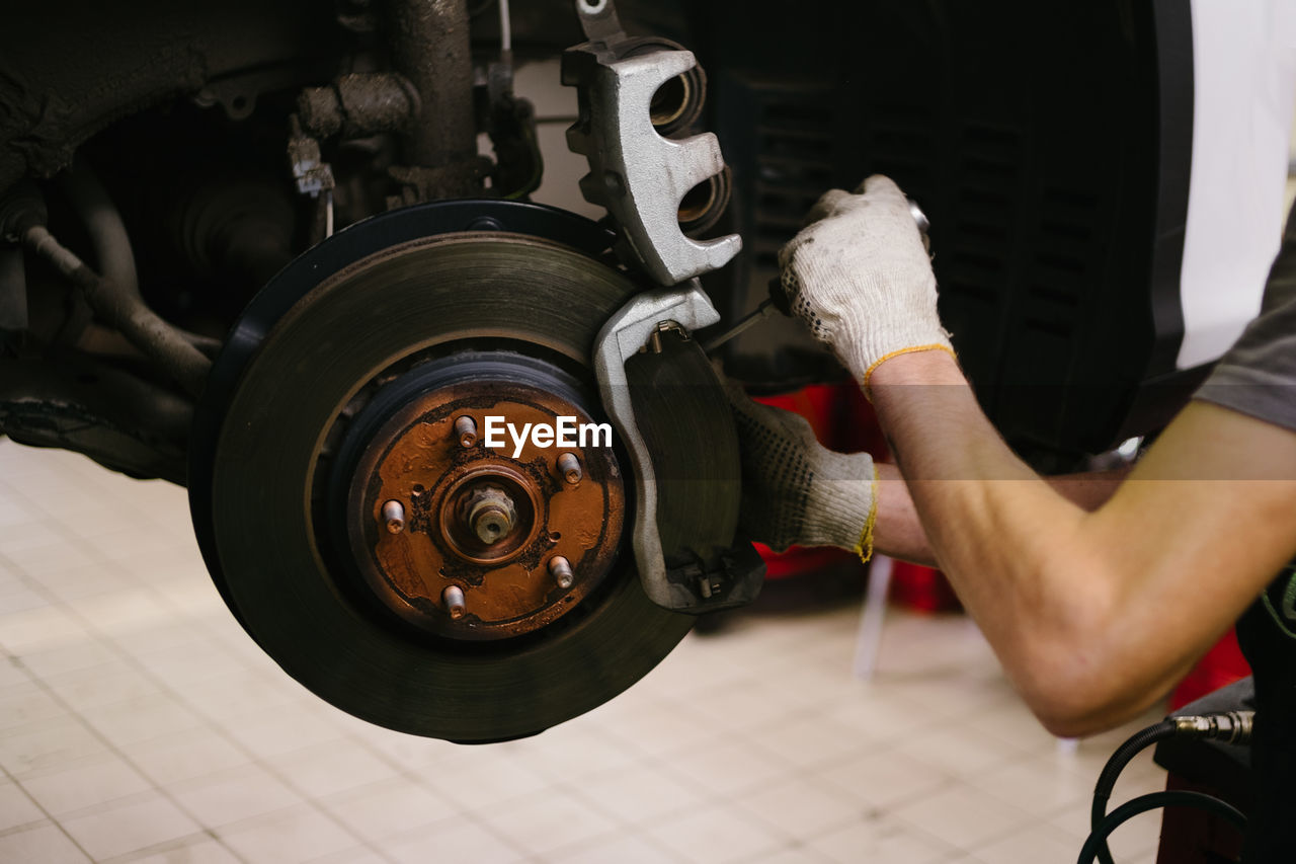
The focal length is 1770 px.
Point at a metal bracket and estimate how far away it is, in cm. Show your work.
Location: (623, 409)
Edges: (646, 292), (648, 599)
Apparent size = sqrt((648 - 646)**2 + (599 - 292)**2) = 307 px
Actual size ~ 18.9 cm
Depth = focal length * actual size / apparent size = 1770 * 18.9 / 307 = 109.0 cm
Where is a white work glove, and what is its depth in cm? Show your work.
Location: (865, 278)
Edges: (838, 189), (885, 359)
Apparent size = sqrt((885 - 838)**2 + (359 - 189)**2) = 176 px
Actual size ~ 10.8 cm
Depth = focal length * actual size / apparent size = 1770 * 10.8 / 176 = 108.6 cm
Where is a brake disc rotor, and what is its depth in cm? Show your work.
Location: (401, 444)
Edges: (385, 218), (475, 739)
Apparent size = sqrt((475 - 385)**2 + (739 - 218)**2) = 529 px
Actual size ~ 32.6 cm
Depth = focal length * actual size / apparent size = 1770 * 32.6 / 529 = 109.1 cm
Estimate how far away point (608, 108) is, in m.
1.034
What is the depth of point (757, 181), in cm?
138.5
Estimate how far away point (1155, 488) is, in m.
0.911
